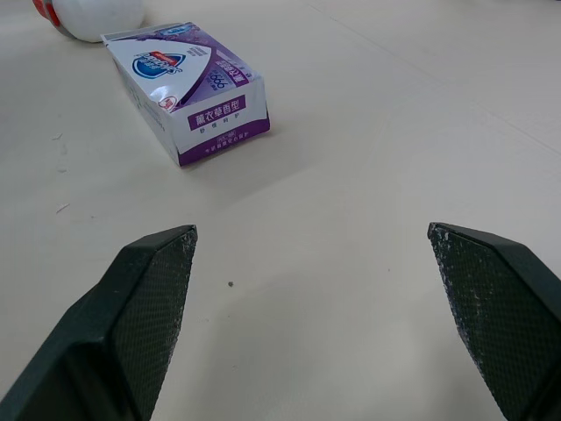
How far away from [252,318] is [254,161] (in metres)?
0.10

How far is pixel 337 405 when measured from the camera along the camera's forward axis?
10.0 centimetres

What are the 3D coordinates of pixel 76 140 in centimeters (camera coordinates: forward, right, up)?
(20.8, -12.7, 4.4)

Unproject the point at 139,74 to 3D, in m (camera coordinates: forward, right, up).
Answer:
(0.181, -0.076, 0.074)

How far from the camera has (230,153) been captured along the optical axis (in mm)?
199

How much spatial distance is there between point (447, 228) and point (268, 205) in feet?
0.29

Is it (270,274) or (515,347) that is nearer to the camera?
(515,347)

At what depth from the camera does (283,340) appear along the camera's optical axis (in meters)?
0.11

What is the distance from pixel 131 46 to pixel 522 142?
23.6 cm

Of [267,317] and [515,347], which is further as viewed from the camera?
[267,317]

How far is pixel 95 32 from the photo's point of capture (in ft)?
0.87

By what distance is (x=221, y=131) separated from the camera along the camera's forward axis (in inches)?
7.19

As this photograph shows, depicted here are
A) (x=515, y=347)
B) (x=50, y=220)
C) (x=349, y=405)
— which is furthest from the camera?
(x=50, y=220)

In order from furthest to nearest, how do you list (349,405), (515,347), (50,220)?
1. (50,220)
2. (349,405)
3. (515,347)

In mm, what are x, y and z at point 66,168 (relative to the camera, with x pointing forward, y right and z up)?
(192, -123, 25)

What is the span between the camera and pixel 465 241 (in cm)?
8.3

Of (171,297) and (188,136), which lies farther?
(188,136)

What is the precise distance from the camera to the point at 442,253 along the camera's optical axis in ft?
0.31

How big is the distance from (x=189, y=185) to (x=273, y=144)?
57 millimetres

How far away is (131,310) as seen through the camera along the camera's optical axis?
61 millimetres

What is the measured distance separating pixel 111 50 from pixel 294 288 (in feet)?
0.58

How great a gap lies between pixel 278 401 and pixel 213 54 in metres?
0.17

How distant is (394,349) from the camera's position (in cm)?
10.8
